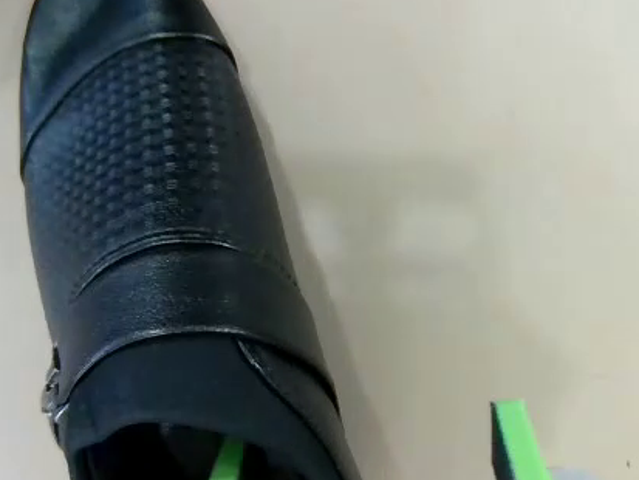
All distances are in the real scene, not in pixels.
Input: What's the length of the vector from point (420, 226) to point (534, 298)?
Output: Straight line: 5.2 cm.
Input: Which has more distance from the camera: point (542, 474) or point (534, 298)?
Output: Point (534, 298) is farther.
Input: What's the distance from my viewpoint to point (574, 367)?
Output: About 20.0 cm.
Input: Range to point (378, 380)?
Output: Estimated at 20.2 cm.
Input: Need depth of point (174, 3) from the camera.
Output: Looks like 16.8 cm.
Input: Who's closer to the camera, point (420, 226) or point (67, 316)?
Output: It's point (67, 316).
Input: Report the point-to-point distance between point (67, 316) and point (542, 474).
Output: Just about 12.1 cm.
